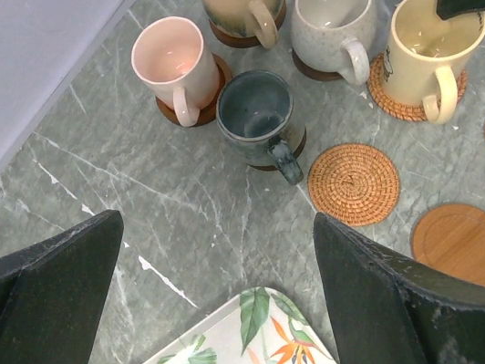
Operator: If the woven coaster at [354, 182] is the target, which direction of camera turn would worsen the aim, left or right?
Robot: left
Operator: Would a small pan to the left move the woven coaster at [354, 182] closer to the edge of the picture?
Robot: yes
